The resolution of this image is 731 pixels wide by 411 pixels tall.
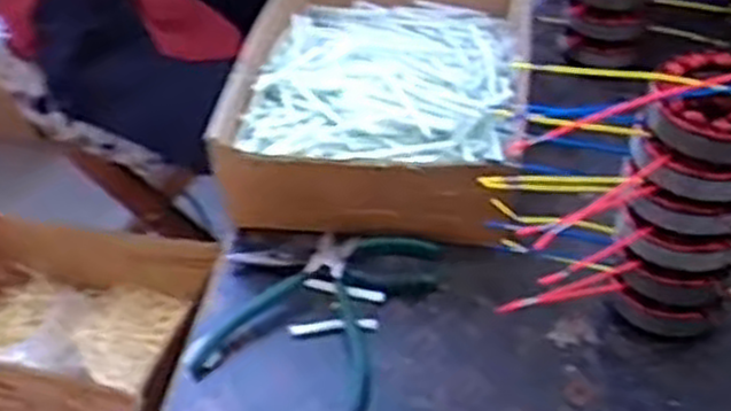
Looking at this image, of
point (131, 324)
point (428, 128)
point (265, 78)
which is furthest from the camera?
point (131, 324)

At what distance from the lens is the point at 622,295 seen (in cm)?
63.9

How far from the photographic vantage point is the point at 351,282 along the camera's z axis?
2.237 ft

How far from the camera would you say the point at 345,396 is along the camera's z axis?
0.620 metres

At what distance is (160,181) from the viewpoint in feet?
4.239

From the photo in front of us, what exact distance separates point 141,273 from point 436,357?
25.59 inches

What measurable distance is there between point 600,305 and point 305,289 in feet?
0.714

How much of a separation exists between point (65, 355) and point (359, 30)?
54.3 centimetres

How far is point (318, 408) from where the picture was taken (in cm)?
61.5

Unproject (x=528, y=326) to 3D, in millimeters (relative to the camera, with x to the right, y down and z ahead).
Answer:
(118, 88, 655)

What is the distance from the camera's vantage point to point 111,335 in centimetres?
112.3

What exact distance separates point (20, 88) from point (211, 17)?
27.1 cm

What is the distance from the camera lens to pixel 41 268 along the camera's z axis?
1.229 m

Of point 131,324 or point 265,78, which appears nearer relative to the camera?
point 265,78

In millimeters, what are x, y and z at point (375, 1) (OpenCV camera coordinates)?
(11, -210, 935)

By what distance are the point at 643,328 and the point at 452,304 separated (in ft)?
0.457

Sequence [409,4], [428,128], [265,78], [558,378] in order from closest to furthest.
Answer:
[558,378] < [428,128] < [265,78] < [409,4]

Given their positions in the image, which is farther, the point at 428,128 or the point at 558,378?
the point at 428,128

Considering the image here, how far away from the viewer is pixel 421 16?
895mm

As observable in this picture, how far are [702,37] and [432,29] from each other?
0.281m

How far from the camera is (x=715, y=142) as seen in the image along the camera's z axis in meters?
0.515

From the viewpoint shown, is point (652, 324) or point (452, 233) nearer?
point (652, 324)

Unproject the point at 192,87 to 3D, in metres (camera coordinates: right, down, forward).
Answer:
(-0.207, -0.141, 1.104)
